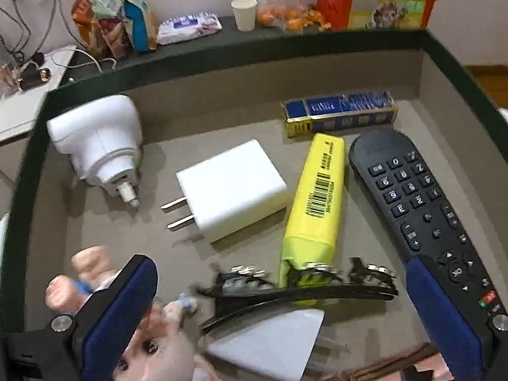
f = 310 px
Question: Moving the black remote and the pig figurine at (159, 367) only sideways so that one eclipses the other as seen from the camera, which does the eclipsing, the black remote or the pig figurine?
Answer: the pig figurine

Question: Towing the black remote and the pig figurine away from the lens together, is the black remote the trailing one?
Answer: no

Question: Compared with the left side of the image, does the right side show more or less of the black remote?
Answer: more

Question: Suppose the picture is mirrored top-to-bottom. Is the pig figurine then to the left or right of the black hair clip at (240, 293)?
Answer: left

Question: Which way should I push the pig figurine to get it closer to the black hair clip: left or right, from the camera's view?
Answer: right

